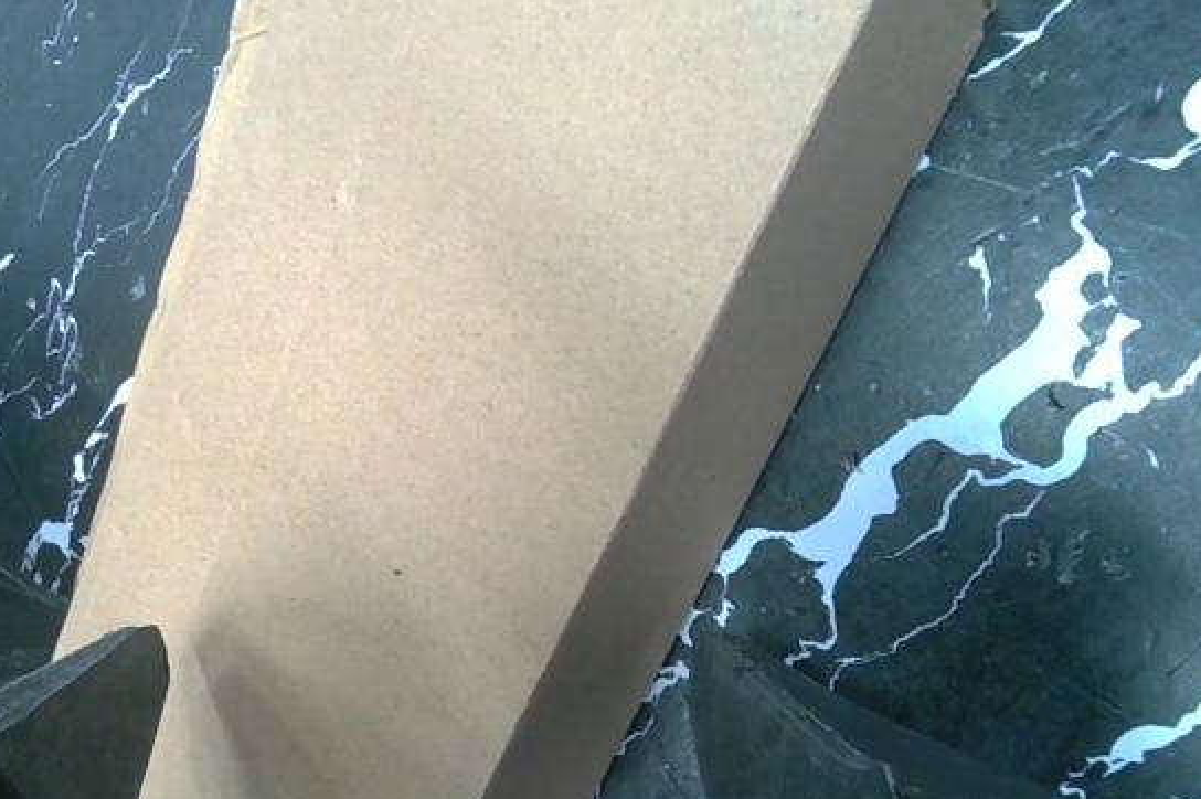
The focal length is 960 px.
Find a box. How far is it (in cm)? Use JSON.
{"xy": [506, 374], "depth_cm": 13.2}
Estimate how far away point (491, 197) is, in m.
0.132
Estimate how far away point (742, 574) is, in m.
0.167
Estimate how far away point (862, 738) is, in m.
0.096
